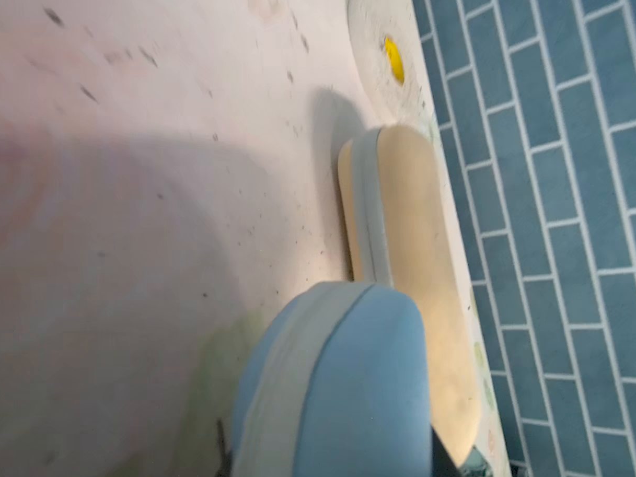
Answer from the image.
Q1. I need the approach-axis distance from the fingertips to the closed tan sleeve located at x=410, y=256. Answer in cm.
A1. 8 centimeters.

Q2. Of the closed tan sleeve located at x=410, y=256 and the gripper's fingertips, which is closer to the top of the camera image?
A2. The closed tan sleeve located at x=410, y=256.

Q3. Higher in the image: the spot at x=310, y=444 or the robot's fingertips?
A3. The robot's fingertips.

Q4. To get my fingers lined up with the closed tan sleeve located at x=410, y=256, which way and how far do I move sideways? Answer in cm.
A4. Right by 4 centimeters.

